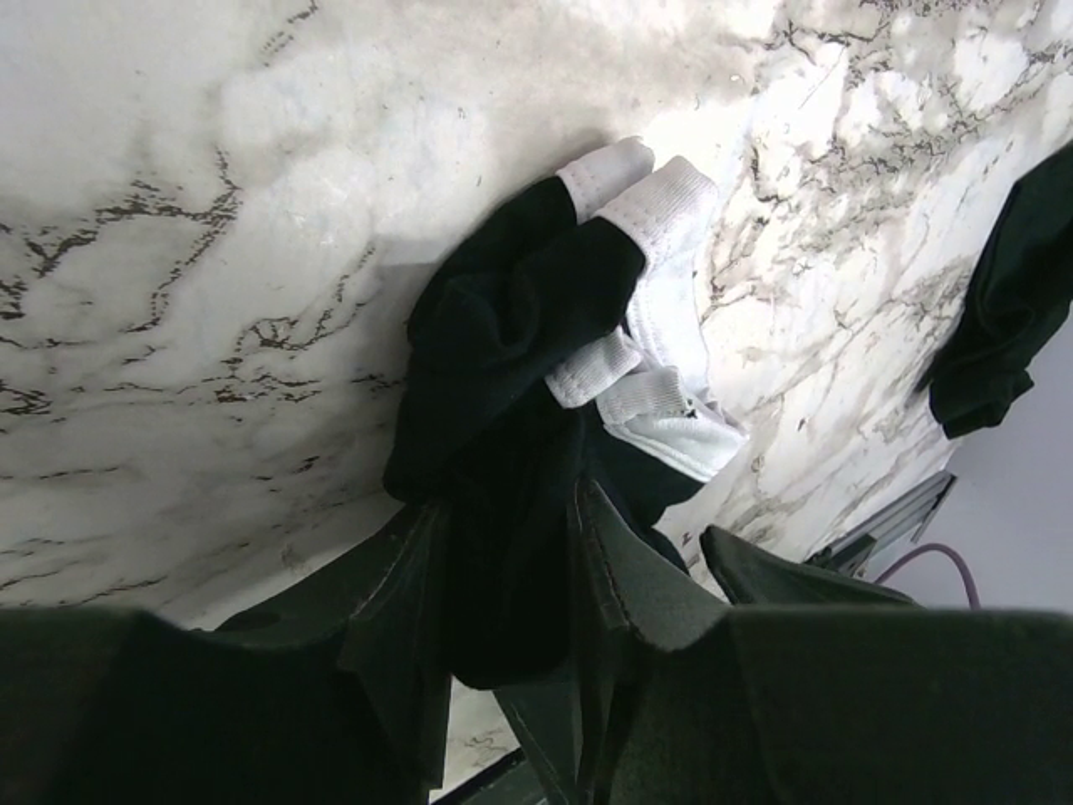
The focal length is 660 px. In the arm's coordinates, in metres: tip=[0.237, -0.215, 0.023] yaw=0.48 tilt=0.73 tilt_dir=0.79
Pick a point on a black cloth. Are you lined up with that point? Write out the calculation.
Black cloth: at (1018, 297)
Spot straight below the gripper: (476, 462)
Gap right in the image ≈ 0.363 m
Gap up in the image ≈ -0.075 m (measured in the arm's xy plane; from this camera angle, the point appears above the landing spot)
Image right, in the arm's axes = (cos(yaw), sin(yaw)) = (cos(0.48), sin(0.48)) = (0.887, 0.462)
Image up, in the arm's axes = (-sin(yaw), cos(yaw)) = (-0.462, 0.887)
Move = gap right · image right + gap up · image up = 0.363 · (0.887, 0.462) + (-0.075) · (-0.462, 0.887) = (0.357, 0.101) m
New position = tip + move = (0.237, -0.215) + (0.357, 0.101) = (0.594, -0.114) m
Distance to move = √(0.357² + 0.101²) = 0.371 m
Lined up (within 0.02 m)? 0.371 ≥ 0.02, so no
